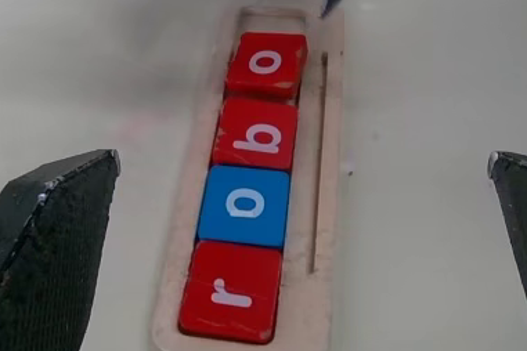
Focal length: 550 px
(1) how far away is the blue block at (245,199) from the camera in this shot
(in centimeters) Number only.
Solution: 20.1
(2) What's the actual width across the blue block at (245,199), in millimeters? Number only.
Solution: 30
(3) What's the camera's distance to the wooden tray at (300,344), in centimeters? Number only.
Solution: 17.5
